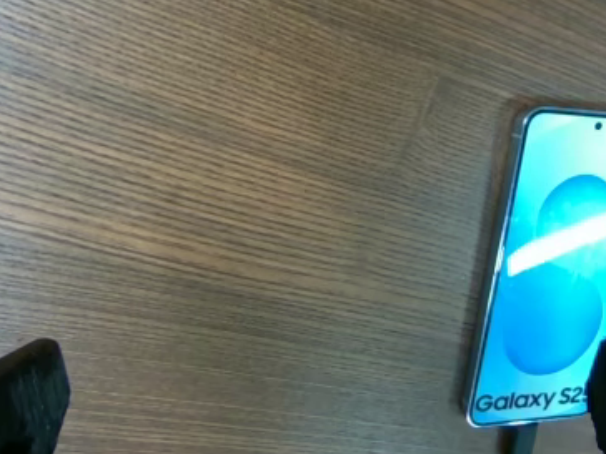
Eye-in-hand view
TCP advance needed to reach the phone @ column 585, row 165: 132 mm.
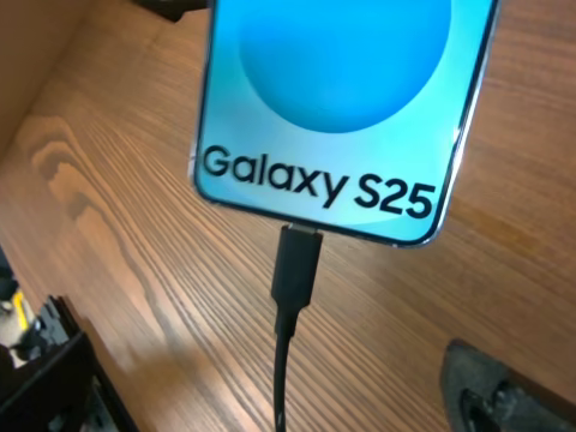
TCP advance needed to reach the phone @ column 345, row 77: 28 mm.
